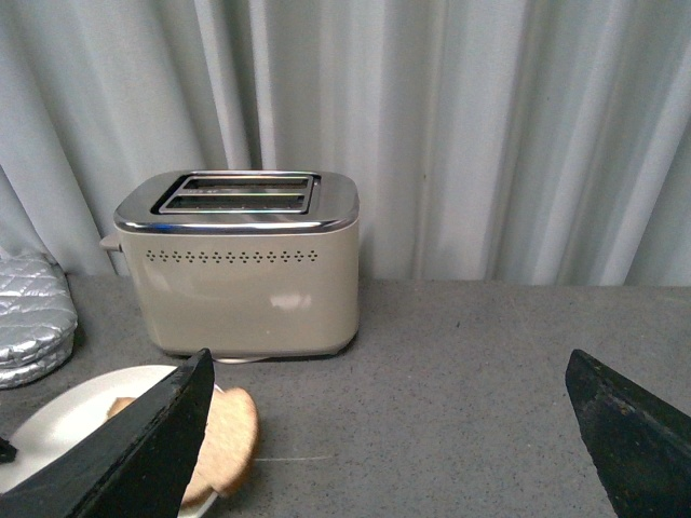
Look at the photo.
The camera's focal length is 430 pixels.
How far across, left or right, is the toaster located at x=241, y=258 from the jaws? Reply in plain English. Answer: That's 0.112 meters to the left.
After a 0.7 meters push forward along its pointing axis, is the end effector still shy of the toaster located at x=241, y=258? (yes/no) Answer: No.
